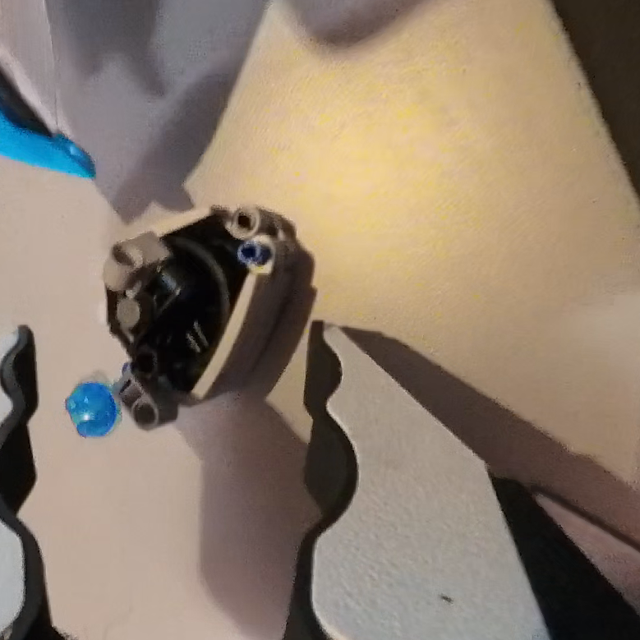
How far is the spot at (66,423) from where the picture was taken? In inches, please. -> 7.2in
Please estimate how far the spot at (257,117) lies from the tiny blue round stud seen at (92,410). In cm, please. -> 8.7cm
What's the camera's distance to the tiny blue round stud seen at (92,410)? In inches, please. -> 6.9in
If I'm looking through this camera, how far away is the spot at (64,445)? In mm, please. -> 184mm
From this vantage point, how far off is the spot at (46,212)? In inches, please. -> 7.1in
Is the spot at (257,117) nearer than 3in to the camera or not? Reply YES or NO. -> NO
